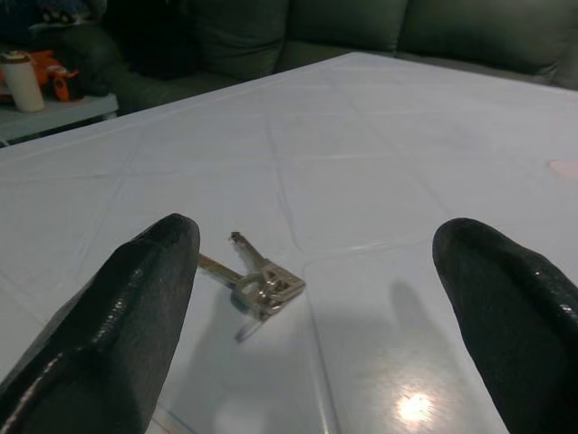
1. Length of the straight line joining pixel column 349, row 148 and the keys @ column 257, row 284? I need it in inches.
I'd say 7.8 in.
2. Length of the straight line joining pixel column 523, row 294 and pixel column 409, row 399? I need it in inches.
I'd say 3.5 in.
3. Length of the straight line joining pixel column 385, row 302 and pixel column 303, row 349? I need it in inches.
I'd say 2.0 in.
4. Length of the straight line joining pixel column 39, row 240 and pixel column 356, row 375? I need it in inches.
I'd say 6.9 in.
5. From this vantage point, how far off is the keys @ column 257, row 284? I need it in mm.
About 181 mm from the camera.
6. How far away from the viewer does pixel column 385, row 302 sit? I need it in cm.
Somewhere near 17.8 cm.
